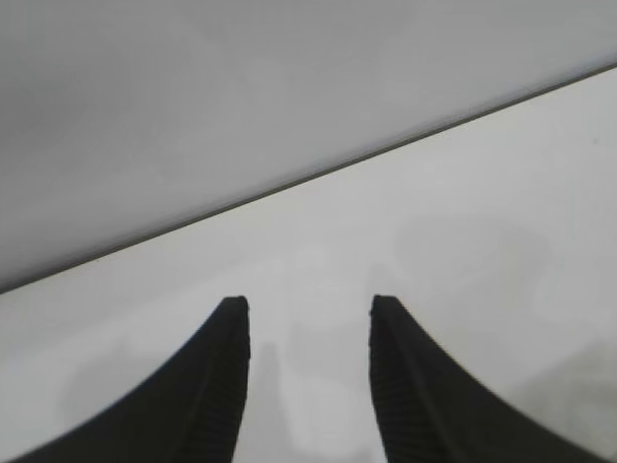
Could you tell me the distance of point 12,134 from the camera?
221mm

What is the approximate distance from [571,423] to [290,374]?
162mm

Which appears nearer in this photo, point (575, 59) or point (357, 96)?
point (357, 96)

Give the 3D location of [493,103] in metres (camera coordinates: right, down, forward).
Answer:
(0.143, -0.099, 0.402)

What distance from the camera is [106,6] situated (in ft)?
0.617

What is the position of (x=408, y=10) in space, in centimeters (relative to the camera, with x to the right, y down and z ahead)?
(5.1, -11.2, 26.4)

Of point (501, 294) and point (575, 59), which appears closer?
point (501, 294)

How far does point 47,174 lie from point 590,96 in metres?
0.383

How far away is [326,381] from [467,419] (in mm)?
234

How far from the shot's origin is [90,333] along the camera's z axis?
0.294 m

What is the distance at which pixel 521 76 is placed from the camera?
38.5 cm

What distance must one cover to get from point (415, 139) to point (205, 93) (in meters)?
0.181

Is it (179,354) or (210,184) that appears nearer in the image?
(179,354)

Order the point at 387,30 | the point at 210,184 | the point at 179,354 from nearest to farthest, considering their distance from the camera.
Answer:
the point at 179,354, the point at 387,30, the point at 210,184

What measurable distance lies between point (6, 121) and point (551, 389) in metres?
0.312

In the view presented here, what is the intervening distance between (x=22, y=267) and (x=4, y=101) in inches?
5.26

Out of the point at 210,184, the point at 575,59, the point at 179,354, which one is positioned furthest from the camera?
the point at 575,59

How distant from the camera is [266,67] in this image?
254 mm

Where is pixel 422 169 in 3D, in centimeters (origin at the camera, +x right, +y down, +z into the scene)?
(7.9, -4.3, 36.1)

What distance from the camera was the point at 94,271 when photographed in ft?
1.008

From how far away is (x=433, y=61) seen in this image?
316 mm

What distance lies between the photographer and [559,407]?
1.002 ft

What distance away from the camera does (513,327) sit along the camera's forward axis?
32.2 centimetres
